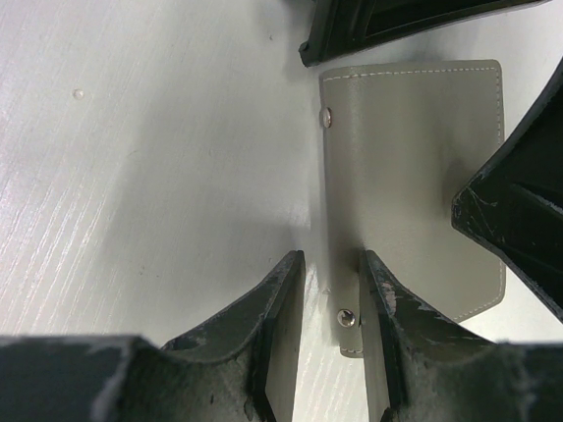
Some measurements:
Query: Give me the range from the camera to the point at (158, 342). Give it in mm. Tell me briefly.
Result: From the viewpoint of this photo, the point at (158, 342) is 136 mm away.
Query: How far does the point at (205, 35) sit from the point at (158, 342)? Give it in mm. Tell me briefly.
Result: The 3D distance between the point at (158, 342) and the point at (205, 35) comes to 95 mm.
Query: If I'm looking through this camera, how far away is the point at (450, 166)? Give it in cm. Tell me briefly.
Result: In camera coordinates, the point at (450, 166) has a depth of 16.0 cm.
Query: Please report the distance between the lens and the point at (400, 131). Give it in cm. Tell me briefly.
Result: The point at (400, 131) has a depth from the camera of 14.9 cm.
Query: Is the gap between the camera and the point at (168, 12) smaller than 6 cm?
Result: No.
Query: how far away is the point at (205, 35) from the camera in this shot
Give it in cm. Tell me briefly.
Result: The point at (205, 35) has a depth from the camera of 13.1 cm.
